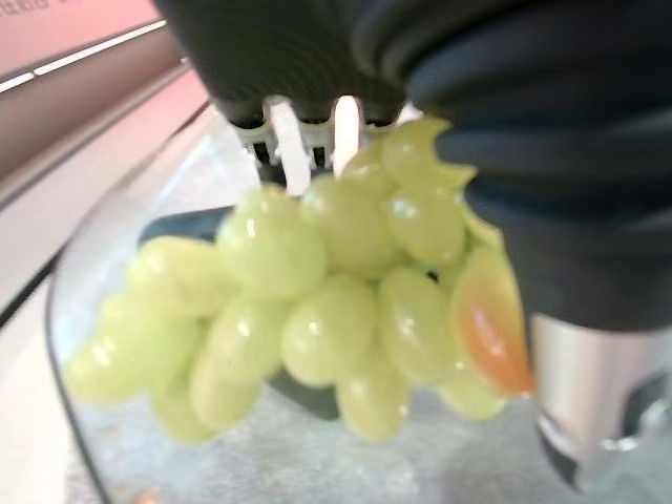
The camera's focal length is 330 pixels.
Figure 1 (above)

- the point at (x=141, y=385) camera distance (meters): 0.088
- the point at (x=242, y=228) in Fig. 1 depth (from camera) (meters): 0.077
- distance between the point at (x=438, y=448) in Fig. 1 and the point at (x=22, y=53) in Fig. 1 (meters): 1.722
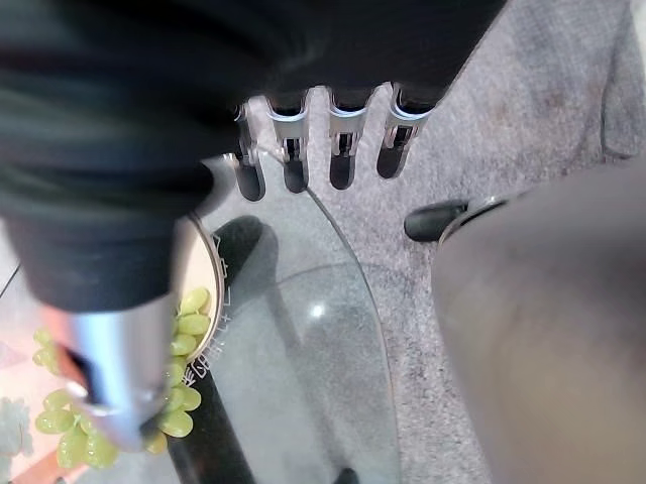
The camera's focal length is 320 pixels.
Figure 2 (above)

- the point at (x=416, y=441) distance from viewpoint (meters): 0.694
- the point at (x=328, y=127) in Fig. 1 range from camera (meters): 0.097
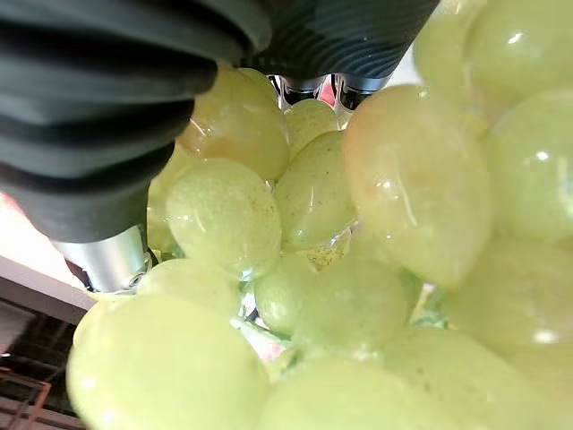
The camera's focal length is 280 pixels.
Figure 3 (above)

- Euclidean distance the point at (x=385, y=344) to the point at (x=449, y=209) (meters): 0.032
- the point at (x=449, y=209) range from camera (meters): 0.061
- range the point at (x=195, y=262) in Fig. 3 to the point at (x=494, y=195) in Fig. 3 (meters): 0.067
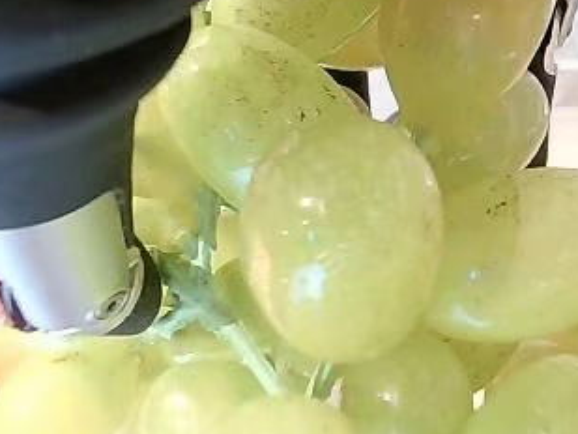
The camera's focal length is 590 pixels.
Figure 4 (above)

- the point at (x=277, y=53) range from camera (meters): 0.088
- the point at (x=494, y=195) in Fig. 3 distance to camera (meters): 0.061
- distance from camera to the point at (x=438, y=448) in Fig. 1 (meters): 0.453
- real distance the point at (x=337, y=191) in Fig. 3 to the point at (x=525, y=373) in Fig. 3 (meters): 0.052
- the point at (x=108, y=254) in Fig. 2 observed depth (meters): 0.063
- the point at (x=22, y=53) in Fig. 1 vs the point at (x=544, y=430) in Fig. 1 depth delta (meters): 1.041
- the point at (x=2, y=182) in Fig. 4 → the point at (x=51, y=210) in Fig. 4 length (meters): 0.007
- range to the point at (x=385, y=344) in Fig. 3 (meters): 0.059
